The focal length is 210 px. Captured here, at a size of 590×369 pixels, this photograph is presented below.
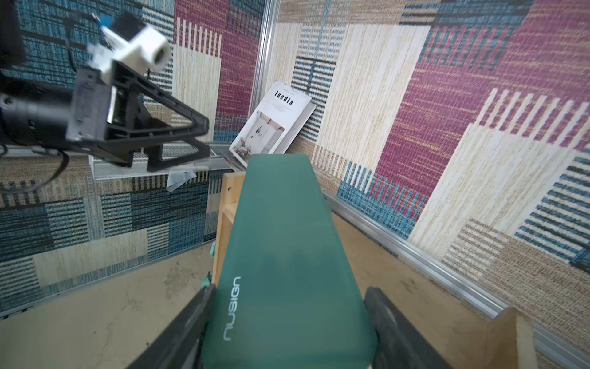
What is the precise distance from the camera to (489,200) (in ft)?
1.297

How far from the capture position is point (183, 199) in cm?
78.0

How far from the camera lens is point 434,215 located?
18.24 inches

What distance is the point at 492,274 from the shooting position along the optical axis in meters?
0.412

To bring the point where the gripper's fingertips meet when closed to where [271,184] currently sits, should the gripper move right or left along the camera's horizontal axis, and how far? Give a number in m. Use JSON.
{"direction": "left", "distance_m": 0.019}

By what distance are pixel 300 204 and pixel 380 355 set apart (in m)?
0.103

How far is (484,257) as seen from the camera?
416 millimetres

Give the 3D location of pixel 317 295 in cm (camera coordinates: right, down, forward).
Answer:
(1.3, 5.4, 10.6)

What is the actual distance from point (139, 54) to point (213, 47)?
49.5cm

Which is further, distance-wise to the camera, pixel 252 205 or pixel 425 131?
pixel 425 131

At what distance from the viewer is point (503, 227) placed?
388 mm

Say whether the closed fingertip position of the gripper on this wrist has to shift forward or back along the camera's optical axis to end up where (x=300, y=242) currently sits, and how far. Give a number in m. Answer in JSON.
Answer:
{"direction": "forward", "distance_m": 0.038}

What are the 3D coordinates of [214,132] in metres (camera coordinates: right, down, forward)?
(-0.279, -0.171, 0.753)

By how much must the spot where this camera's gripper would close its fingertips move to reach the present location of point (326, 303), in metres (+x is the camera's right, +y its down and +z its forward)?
(0.017, 0.005, 0.008)

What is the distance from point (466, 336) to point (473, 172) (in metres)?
0.284

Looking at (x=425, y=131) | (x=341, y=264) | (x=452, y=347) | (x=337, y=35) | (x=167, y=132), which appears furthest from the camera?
(x=337, y=35)

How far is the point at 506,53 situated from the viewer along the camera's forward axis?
1.157 feet

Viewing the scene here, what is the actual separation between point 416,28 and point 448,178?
0.973 feet

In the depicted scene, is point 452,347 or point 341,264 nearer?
point 341,264

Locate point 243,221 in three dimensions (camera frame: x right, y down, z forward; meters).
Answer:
(-0.033, 0.025, 0.143)

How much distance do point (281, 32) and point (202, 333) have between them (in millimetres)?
797

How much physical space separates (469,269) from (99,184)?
940 millimetres

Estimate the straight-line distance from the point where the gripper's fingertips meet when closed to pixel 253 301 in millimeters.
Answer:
19

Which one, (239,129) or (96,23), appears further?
(239,129)

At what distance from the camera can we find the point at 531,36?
13.15 inches

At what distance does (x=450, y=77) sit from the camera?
406 mm

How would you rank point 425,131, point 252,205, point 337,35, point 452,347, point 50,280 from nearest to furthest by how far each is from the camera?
point 252,205 → point 452,347 → point 425,131 → point 337,35 → point 50,280
